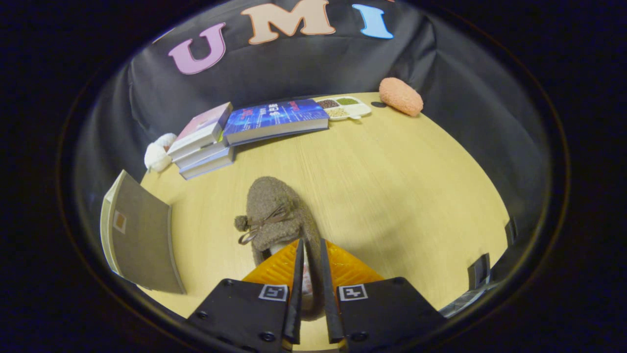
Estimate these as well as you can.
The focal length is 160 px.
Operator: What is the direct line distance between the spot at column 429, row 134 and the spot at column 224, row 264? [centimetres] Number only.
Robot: 62.9
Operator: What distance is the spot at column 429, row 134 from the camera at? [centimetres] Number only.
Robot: 38.2
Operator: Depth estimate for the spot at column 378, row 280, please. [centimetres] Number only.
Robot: 7.6
